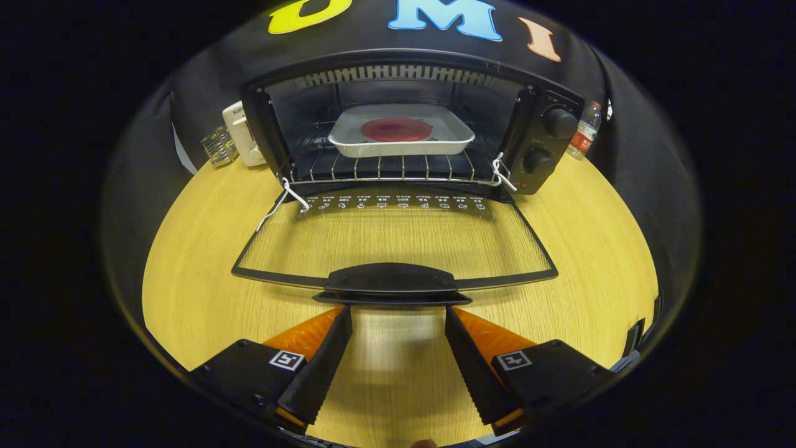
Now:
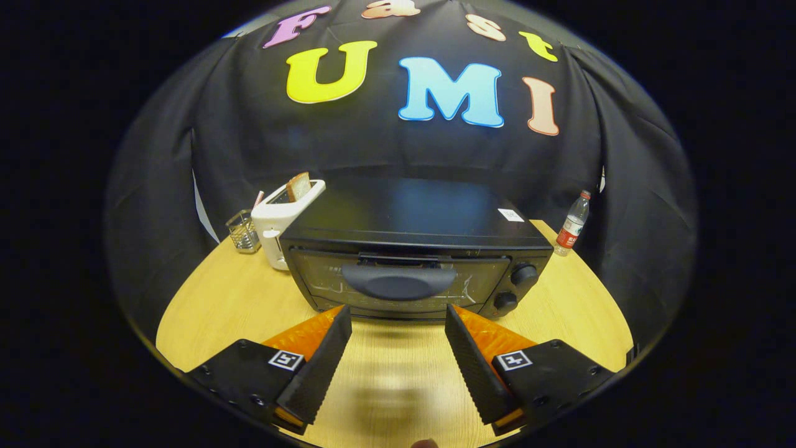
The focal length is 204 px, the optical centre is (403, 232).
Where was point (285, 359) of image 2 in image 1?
on the gripper
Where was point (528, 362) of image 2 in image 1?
on the gripper
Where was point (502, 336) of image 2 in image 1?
on the gripper
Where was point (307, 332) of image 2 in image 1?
on the gripper
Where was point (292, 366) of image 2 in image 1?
on the gripper
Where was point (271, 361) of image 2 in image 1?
on the gripper
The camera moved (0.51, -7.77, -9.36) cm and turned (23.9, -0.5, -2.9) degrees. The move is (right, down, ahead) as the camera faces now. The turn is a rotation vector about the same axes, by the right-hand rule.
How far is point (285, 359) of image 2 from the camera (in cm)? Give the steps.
In image 1: it moves with the camera, so can't triangulate
Depth by eye ~ 6.1 cm
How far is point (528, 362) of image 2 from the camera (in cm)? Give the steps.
In image 1: it moves with the camera, so can't triangulate
Depth by eye ~ 5.7 cm
